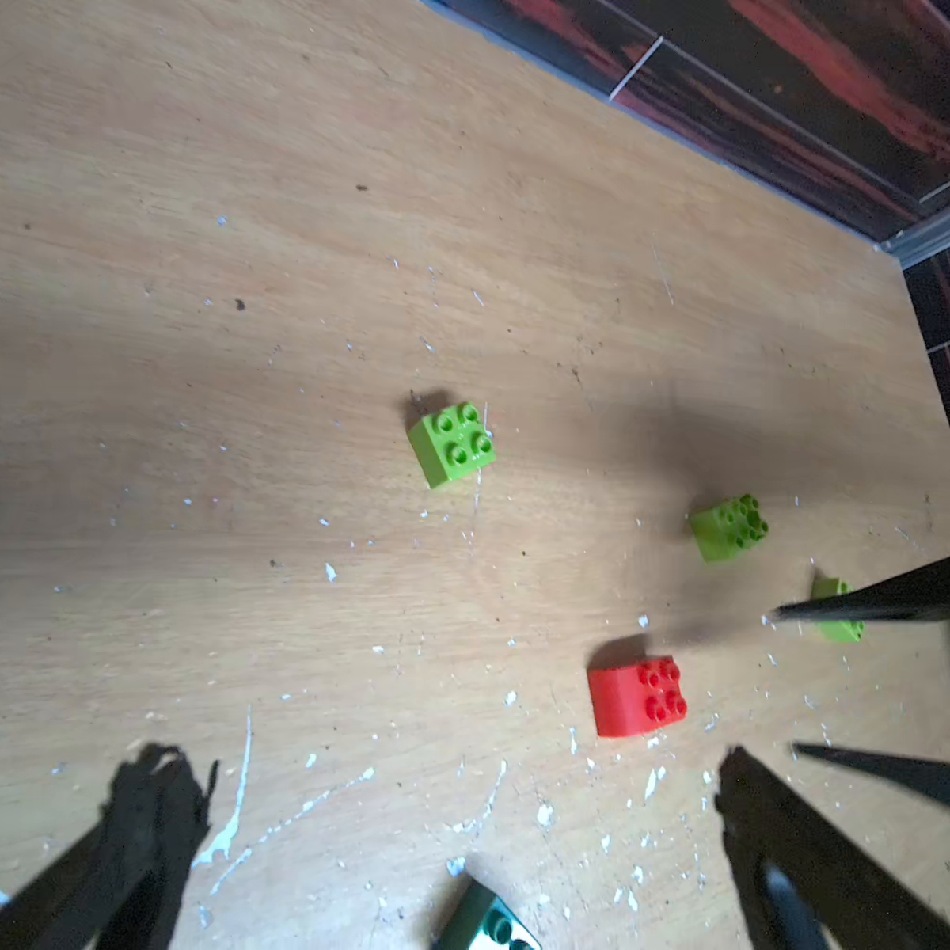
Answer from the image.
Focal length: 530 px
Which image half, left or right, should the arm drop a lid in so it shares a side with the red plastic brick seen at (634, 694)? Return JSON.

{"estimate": "right"}

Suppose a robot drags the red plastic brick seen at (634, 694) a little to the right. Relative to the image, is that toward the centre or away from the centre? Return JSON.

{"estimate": "away from the centre"}

